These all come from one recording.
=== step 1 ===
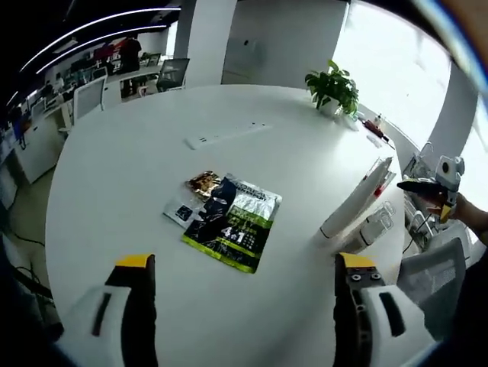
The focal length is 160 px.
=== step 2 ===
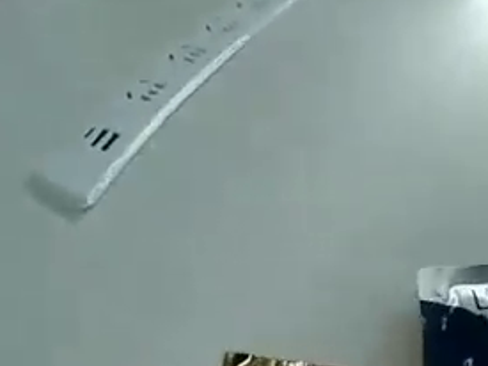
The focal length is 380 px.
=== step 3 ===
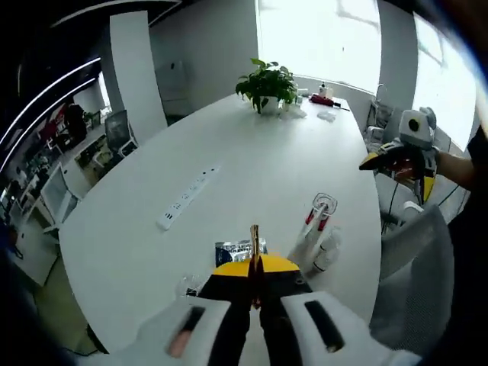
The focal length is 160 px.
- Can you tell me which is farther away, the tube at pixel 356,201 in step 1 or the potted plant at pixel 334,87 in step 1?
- the potted plant
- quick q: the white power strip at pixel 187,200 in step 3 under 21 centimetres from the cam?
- no
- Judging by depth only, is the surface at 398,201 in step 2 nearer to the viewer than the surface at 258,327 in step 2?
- no
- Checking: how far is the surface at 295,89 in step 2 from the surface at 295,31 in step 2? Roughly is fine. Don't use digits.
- seven centimetres
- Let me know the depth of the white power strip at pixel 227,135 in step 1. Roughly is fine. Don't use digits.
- forty-four centimetres
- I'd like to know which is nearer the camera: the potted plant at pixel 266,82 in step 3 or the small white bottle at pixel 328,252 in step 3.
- the small white bottle
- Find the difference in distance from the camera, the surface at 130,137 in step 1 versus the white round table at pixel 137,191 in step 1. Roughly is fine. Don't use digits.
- eleven centimetres
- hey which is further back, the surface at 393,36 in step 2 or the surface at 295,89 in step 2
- the surface at 393,36 in step 2
